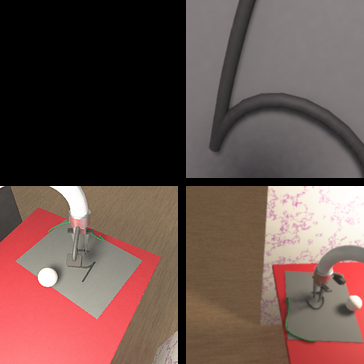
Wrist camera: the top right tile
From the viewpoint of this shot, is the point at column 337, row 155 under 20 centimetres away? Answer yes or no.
yes
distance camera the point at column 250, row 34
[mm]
98
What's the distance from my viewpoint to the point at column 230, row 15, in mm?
96
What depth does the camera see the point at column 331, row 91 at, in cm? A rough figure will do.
10
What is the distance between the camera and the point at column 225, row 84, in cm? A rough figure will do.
10
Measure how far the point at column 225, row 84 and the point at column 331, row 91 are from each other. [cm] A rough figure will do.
5
